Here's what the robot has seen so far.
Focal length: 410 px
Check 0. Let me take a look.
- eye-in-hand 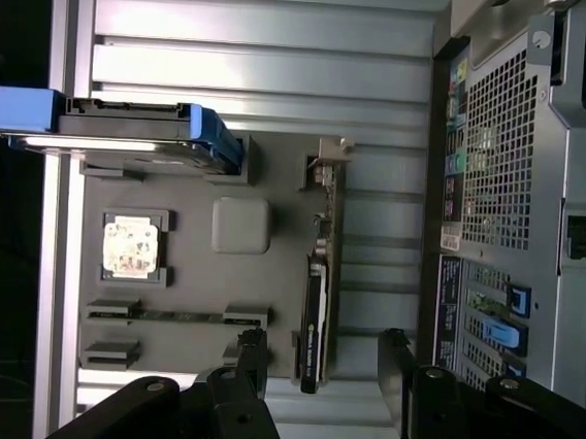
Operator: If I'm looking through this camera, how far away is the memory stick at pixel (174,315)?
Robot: Approx. 33.6 centimetres.
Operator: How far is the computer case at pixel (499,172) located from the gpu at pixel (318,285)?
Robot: Approx. 13.4 centimetres.
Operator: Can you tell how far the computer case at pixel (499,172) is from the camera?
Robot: Approx. 24.0 centimetres.
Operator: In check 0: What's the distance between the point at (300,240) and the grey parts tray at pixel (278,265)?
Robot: Approx. 2.9 centimetres.
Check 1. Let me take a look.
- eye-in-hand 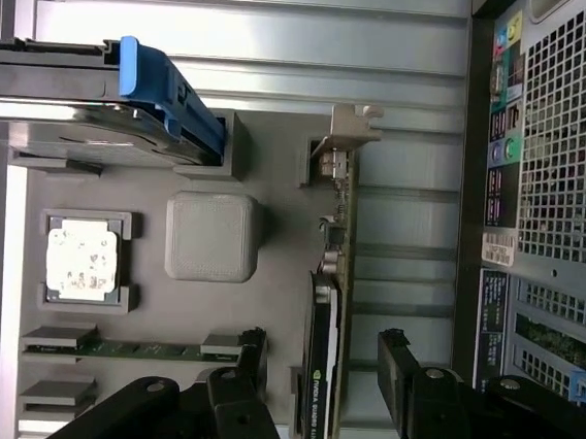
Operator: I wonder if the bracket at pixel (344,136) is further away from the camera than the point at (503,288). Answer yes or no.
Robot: No.
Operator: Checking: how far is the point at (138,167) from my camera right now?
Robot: Approx. 27.0 centimetres.
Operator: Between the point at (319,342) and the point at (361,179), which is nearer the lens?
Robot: The point at (319,342).
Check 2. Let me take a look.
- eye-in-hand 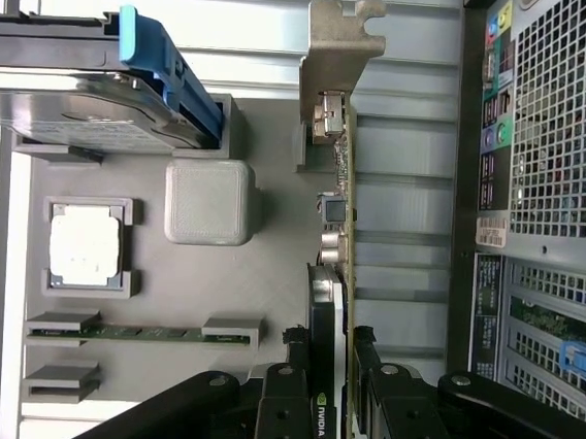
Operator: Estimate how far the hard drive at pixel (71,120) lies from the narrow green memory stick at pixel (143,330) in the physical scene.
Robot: Approx. 14.9 centimetres.
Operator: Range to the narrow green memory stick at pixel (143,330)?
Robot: Approx. 26.8 centimetres.
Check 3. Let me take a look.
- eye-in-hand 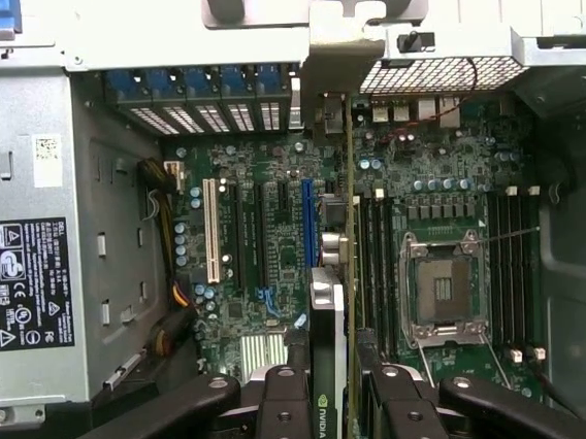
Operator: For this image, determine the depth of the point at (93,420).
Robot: Approx. 20.6 centimetres.
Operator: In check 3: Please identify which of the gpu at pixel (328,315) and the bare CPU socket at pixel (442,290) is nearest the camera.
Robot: The gpu.
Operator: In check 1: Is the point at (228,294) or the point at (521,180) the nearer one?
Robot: The point at (521,180).
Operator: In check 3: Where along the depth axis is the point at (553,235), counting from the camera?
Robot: Approx. 34.6 centimetres.
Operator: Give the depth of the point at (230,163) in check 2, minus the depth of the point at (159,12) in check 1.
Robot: -13.7 centimetres.
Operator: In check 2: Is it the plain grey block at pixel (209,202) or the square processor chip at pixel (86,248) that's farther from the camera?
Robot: The square processor chip.
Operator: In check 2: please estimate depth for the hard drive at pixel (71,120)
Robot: Approx. 17.3 centimetres.
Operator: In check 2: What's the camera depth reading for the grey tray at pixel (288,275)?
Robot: Approx. 27.7 centimetres.
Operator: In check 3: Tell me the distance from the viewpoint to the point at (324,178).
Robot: Approx. 35.2 centimetres.
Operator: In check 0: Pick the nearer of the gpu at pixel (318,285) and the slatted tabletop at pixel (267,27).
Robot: The gpu.
